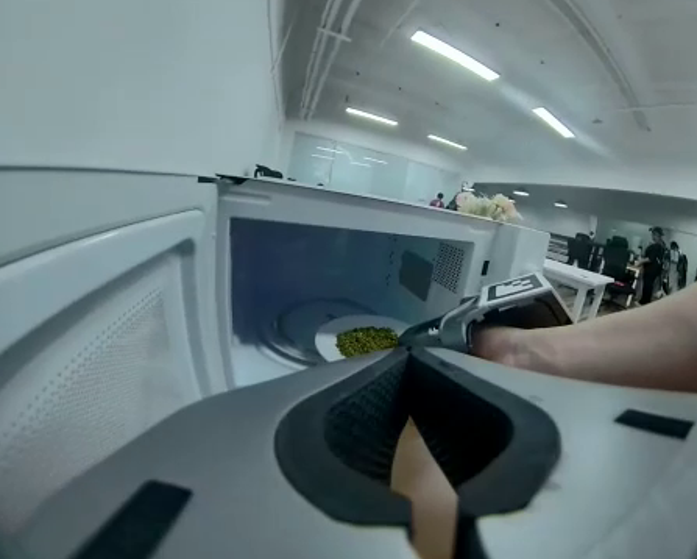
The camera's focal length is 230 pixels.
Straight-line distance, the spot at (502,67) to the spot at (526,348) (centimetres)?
436.1 centimetres
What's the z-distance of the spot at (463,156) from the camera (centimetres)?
512.6 centimetres
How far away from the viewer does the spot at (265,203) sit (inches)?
7.5 inches
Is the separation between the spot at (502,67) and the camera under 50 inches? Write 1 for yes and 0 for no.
0
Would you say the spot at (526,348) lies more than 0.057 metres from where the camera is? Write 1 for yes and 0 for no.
1
